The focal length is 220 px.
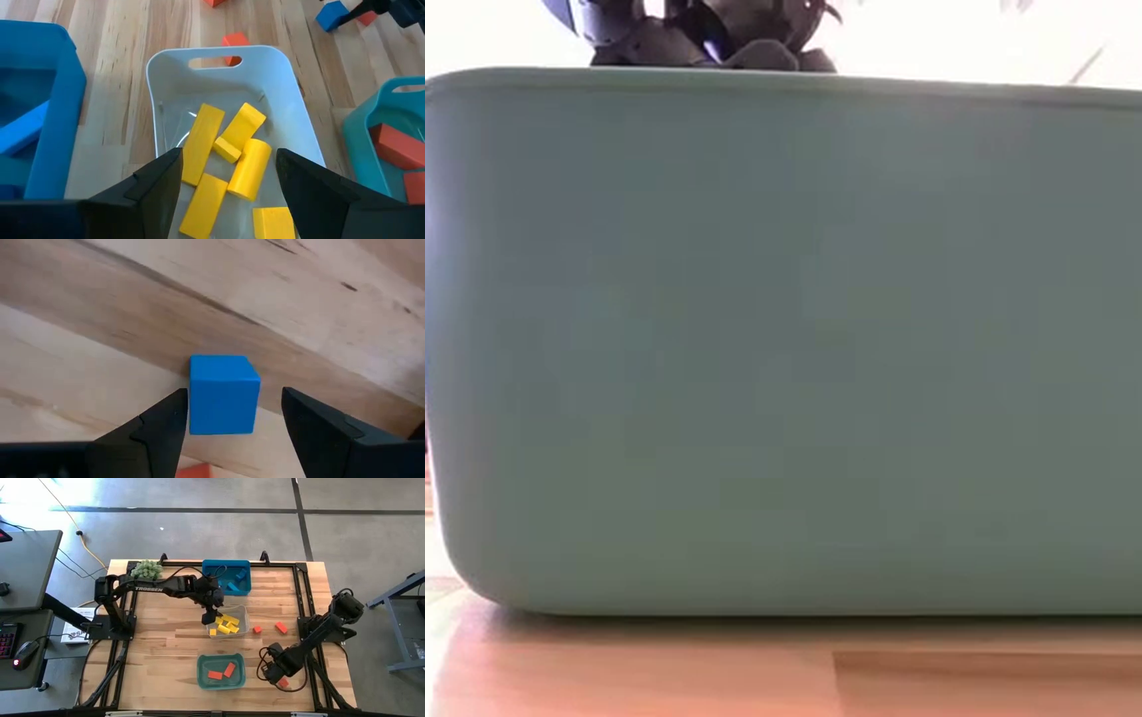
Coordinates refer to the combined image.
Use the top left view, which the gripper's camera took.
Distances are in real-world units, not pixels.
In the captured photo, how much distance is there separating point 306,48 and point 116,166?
31.5 cm

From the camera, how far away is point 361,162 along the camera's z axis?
244 millimetres

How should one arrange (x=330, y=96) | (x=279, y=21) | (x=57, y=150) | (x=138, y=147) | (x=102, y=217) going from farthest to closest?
(x=279, y=21)
(x=330, y=96)
(x=138, y=147)
(x=57, y=150)
(x=102, y=217)

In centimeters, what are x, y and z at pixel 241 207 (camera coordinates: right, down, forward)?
(2.9, 9.2, 23.1)

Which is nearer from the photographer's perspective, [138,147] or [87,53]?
[138,147]

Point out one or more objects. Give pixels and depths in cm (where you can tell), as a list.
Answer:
- clear bin (232,88)
- yellow blocks (228,148): 22.2 cm

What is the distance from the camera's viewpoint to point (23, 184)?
0.21 metres

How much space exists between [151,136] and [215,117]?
77mm

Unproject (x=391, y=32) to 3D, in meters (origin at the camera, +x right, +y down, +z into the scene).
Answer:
(0.305, -0.153, 0.365)

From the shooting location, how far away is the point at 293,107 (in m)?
0.21

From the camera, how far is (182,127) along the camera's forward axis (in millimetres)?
253

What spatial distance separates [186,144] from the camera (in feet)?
0.76

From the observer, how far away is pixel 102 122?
0.25 m

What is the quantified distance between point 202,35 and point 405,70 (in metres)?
0.32

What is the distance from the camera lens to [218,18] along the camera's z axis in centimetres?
32.9

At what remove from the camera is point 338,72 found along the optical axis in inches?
12.65

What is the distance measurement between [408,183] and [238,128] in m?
0.22
